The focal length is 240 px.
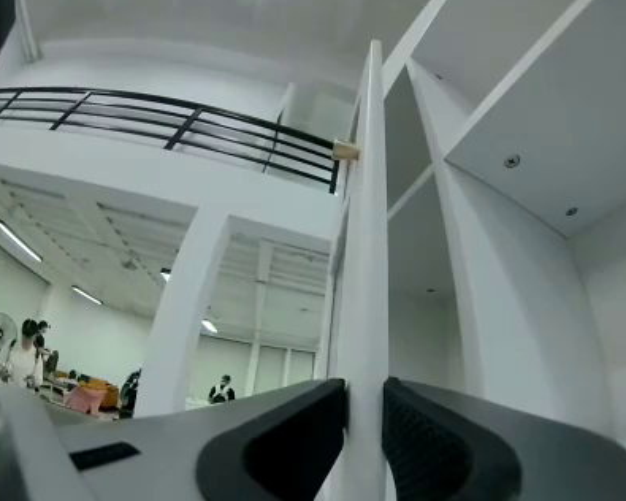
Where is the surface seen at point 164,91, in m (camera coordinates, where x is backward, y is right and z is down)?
(-2.834, -2.119, -2.160)

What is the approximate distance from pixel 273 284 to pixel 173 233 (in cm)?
131.3

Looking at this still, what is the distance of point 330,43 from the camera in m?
2.731

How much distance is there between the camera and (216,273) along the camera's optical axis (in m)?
1.631

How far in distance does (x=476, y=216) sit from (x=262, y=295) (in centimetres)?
334.7

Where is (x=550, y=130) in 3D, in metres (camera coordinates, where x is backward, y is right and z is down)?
(-0.122, 0.181, -0.100)

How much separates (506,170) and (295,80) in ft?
12.892

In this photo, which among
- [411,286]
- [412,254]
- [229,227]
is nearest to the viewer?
[412,254]

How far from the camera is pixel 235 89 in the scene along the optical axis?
3144 mm

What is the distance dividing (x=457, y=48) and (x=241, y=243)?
7.641 feet

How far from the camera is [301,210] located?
5.986 feet

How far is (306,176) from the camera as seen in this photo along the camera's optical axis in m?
2.266

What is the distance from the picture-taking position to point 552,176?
0.152 metres

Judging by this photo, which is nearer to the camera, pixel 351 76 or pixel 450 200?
pixel 450 200

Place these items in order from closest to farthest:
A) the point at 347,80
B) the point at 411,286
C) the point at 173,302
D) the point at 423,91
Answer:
the point at 423,91 < the point at 411,286 < the point at 173,302 < the point at 347,80

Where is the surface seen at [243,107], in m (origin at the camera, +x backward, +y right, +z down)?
(-3.053, -1.000, -1.937)

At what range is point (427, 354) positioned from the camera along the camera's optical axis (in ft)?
1.266

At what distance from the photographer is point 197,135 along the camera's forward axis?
225.6 cm

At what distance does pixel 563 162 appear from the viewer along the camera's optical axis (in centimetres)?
13.7

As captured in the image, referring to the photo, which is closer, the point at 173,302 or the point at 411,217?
the point at 411,217

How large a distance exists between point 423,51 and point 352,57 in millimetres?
3454

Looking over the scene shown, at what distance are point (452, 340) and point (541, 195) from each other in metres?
0.321

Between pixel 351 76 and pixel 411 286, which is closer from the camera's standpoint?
pixel 411 286
